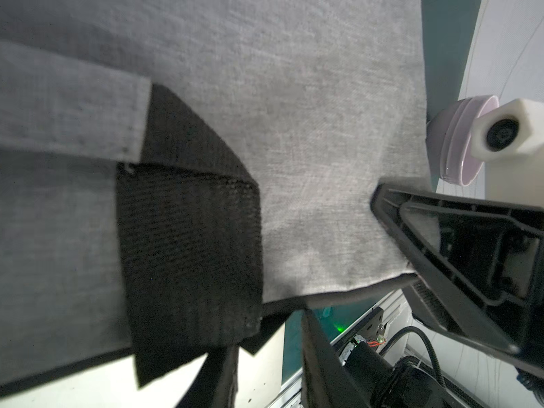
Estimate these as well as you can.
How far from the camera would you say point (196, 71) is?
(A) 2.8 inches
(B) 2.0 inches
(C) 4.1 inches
(A) 2.8 inches
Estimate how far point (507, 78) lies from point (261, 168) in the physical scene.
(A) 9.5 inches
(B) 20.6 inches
(B) 20.6 inches
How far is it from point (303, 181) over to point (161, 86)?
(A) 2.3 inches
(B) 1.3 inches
(A) 2.3 inches
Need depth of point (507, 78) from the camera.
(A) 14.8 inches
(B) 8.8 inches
(A) 14.8 inches
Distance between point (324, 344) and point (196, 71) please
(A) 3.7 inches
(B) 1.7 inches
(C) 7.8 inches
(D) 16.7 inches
(A) 3.7 inches
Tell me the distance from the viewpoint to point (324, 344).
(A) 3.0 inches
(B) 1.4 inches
(A) 3.0 inches
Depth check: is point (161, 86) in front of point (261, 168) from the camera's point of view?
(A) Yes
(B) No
(A) Yes
